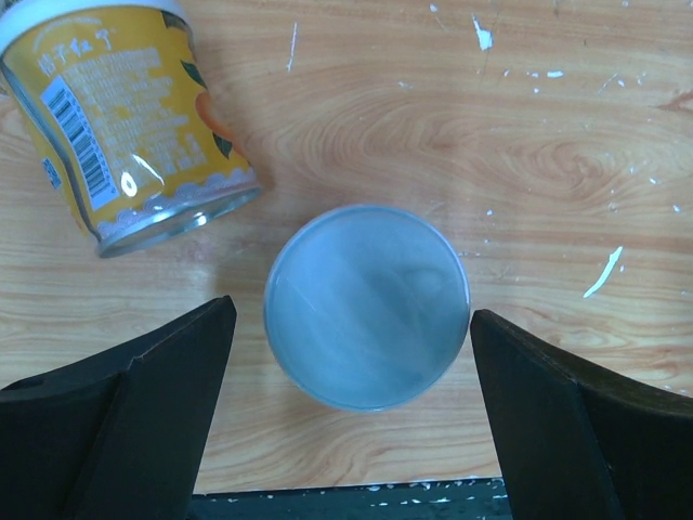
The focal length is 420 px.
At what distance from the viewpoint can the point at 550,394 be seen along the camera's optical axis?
8.9 centimetres

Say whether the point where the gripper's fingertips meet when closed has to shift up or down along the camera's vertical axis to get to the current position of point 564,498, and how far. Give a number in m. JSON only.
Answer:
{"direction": "down", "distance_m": 0.028}

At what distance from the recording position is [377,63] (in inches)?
7.88

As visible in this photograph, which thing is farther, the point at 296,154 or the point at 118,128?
the point at 296,154

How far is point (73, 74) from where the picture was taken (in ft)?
0.401

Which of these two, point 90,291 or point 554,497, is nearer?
point 554,497

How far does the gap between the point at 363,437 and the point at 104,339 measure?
0.428 feet

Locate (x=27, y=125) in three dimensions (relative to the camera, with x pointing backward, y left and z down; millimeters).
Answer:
(-135, 105, -45)

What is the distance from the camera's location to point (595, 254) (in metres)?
0.223

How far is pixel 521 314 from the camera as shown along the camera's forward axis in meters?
0.219

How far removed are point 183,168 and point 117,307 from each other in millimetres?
94

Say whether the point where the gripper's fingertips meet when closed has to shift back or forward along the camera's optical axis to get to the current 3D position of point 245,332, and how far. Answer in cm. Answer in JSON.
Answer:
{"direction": "forward", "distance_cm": 5.0}

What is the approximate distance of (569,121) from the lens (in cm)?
21.6

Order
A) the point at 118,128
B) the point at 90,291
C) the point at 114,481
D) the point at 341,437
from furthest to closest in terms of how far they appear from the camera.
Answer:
1. the point at 341,437
2. the point at 90,291
3. the point at 118,128
4. the point at 114,481

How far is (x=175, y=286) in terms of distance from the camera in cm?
19.3

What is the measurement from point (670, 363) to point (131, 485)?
0.269 metres

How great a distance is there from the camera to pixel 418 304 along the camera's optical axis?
5.46 inches

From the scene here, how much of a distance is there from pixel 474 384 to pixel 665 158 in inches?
6.28

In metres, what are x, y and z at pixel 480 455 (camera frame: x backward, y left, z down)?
(-0.221, -0.067, 0.101)

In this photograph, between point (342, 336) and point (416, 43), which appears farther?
point (416, 43)

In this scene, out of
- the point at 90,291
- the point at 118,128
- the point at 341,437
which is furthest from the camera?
the point at 341,437

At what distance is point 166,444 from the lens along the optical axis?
3.96 inches

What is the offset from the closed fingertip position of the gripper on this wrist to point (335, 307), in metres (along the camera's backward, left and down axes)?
(0.016, 0.005, -0.005)

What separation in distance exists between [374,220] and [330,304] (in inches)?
1.18

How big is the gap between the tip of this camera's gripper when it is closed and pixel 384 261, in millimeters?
26

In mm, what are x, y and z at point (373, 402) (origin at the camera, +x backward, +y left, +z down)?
(-137, -6, 45)

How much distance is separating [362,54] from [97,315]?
6.74 inches
